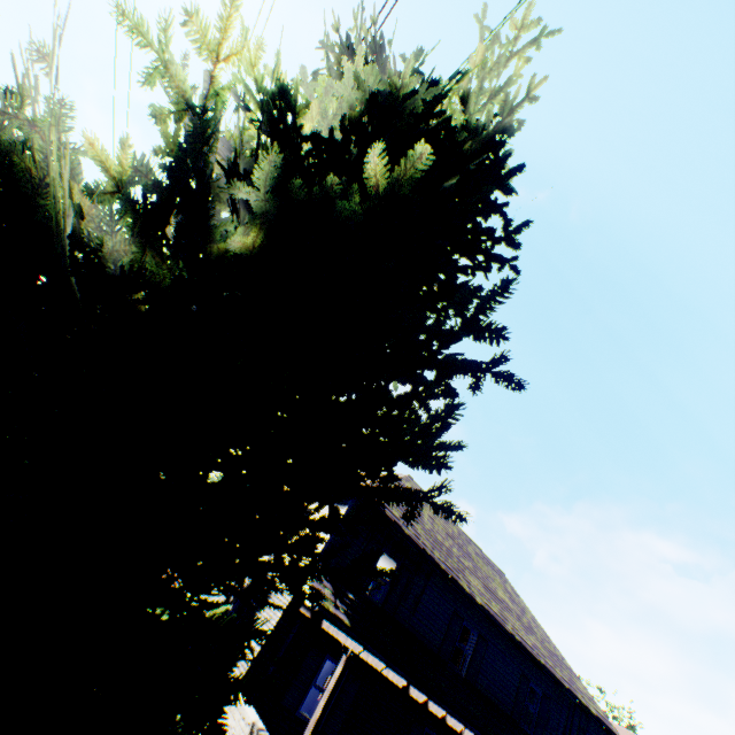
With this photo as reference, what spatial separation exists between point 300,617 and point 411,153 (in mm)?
12833

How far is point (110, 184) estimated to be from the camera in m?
1.37

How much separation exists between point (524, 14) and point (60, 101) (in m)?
3.41

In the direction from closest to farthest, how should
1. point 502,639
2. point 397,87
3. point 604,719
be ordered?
point 397,87 < point 502,639 < point 604,719

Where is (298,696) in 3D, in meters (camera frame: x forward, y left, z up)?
(10.54, 1.99, -9.44)

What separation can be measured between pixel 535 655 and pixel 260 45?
857 inches

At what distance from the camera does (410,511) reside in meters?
1.45

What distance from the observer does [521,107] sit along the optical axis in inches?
117

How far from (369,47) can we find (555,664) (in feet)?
80.3

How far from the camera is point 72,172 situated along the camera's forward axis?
1375 millimetres

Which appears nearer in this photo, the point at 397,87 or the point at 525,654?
the point at 397,87

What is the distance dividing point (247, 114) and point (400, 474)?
20.4 m

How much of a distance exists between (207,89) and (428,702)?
13.1m

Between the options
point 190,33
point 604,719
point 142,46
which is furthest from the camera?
point 604,719

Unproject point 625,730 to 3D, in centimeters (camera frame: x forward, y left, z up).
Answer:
(3447, -2418, -3409)

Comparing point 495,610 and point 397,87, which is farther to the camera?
point 495,610

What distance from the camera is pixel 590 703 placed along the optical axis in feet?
59.9

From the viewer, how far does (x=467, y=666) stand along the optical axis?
1417 centimetres

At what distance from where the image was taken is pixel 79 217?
1327mm

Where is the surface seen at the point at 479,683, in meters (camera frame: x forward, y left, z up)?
(14.35, -4.37, -12.36)

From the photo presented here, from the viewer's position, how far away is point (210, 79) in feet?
4.76

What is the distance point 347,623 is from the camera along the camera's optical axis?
10.6 meters
